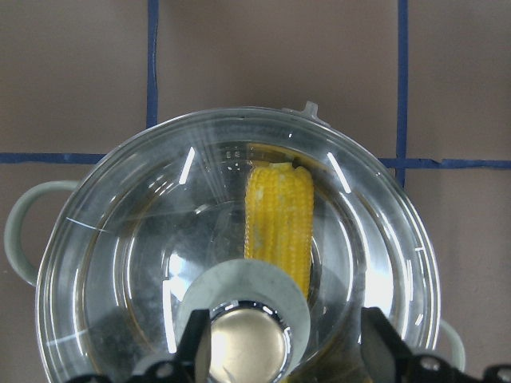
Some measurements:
finger alignment to the knob at x=247, y=342 (centimetres; positive means left and down): (1.6, 0.8)
